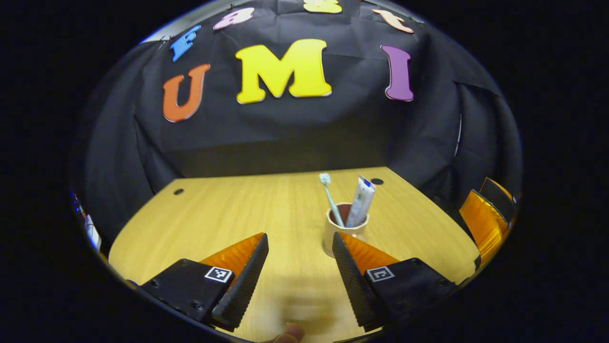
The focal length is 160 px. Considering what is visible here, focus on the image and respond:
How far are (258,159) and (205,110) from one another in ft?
0.979

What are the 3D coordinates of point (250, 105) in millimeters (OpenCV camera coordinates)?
(-175, -276, 440)

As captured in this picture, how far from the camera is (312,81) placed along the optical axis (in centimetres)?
38.7

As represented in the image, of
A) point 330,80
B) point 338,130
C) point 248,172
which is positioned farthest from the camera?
point 248,172

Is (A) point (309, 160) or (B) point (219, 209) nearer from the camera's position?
(B) point (219, 209)

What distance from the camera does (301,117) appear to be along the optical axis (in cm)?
43.6

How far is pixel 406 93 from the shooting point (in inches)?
14.12

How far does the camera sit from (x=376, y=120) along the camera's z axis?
450 mm

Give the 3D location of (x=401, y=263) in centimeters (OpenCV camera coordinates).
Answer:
(5.8, 5.8, 6.1)

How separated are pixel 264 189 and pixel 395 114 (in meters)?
0.564

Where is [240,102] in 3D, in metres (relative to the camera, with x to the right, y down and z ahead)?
(-0.206, -0.283, 0.420)

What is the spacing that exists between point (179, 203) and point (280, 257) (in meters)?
0.458

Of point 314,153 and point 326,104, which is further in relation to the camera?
point 314,153

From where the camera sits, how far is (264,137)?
49.5 centimetres

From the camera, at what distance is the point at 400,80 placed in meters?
0.331

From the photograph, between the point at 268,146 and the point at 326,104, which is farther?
the point at 268,146

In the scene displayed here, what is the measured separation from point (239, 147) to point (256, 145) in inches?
2.59

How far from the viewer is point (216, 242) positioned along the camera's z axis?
0.303 metres

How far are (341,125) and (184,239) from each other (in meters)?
0.620

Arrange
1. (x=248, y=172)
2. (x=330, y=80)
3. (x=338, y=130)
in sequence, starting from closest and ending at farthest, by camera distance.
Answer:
1. (x=330, y=80)
2. (x=338, y=130)
3. (x=248, y=172)

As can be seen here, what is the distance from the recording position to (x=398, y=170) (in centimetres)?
53.9

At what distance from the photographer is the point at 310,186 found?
20.44 inches

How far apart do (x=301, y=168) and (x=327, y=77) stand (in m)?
0.368
